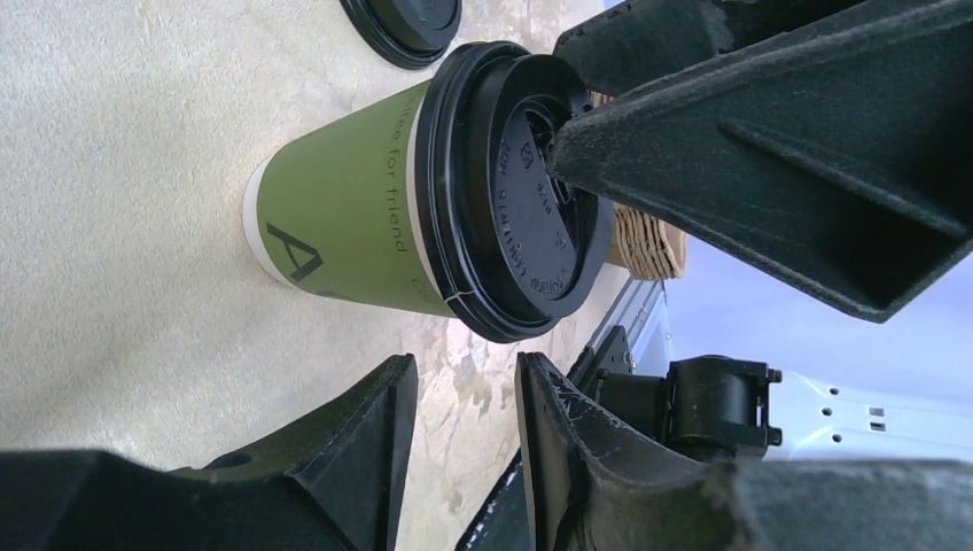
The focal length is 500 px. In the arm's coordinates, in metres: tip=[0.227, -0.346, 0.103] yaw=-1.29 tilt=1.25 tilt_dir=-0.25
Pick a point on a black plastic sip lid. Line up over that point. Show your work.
Black plastic sip lid: pixel (518, 229)
Where the gripper would land: (277, 358)
Error right in the image ≈ -0.011 m, after correcting for the viewing angle (in raw pixels, the point is right of the landing spot)
Error up in the image ≈ 0.035 m
Image right, in the arm's axes = (cos(yaw), sin(yaw)) = (cos(-1.29), sin(-1.29)) = (0.277, -0.961)
Image up, in the arm's axes = (-sin(yaw), cos(yaw)) = (0.961, 0.277)
Move = error right × image right + error up × image up = -0.011 × (0.277, -0.961) + 0.035 × (0.961, 0.277) = (0.031, 0.020) m
Goal = tip + move = (0.227, -0.346) + (0.031, 0.020) = (0.258, -0.326) m
Distance to move = √(0.031² + 0.020²) = 0.037 m
Lined up to begin with (within 0.02 m)? 0.037 ≥ 0.02, so no
